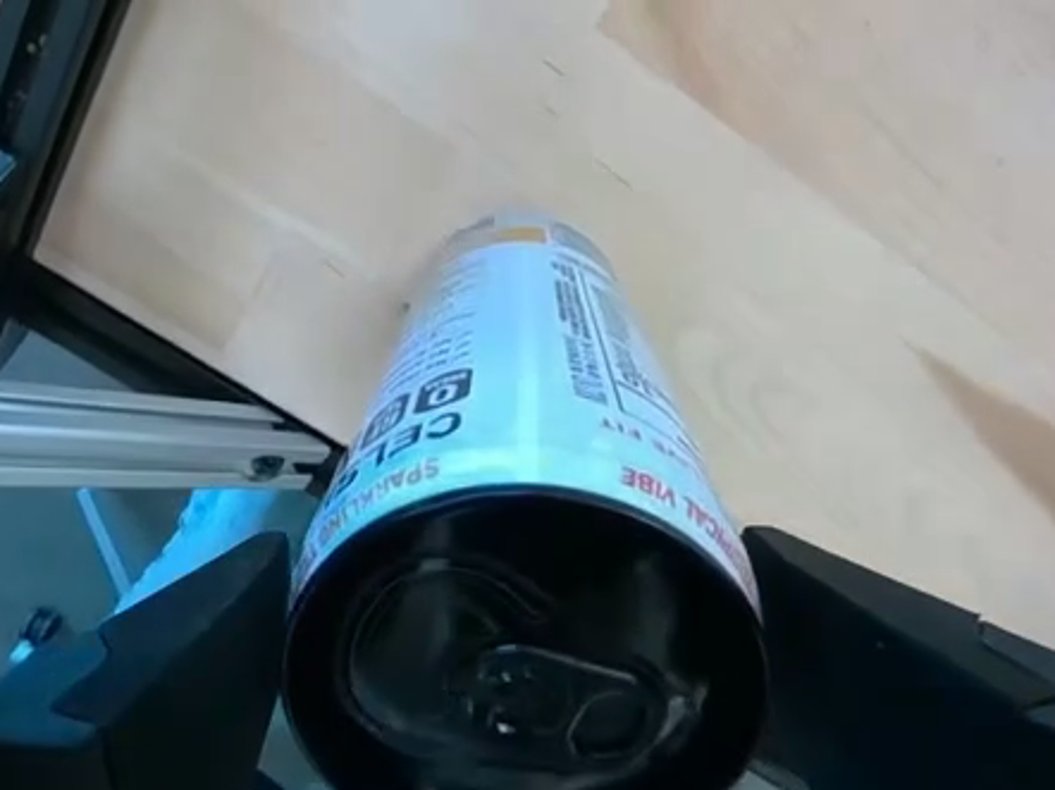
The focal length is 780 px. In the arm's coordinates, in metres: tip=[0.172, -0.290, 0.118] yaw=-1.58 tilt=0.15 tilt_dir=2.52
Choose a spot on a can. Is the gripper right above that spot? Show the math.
Can: at (526, 688)
Spot straight below the gripper: (515, 570)
Offset right in the picture ~ 0.002 m
Offset up in the picture ~ 0.001 m
Picture right, in the arm's axes = (cos(yaw), sin(yaw)) = (cos(-1.58), sin(-1.58)) = (-0.009, -1.000)
Picture up, in the arm's axes = (-sin(yaw), cos(yaw)) = (1.000, -0.009)
Move = offset right * picture right + offset up * picture up = 0.002 * (-0.009, -1.000) + 0.001 * (1.000, -0.009) = (0.001, -0.002) m
Goal = tip + move = (0.172, -0.290) + (0.001, -0.002) = (0.173, -0.292) m
Distance to move = sqrt(0.001**2 + (-0.002)**2) = 0.002 m
Lined up (within 0.02 m)? 0.002 < 0.02, so yes
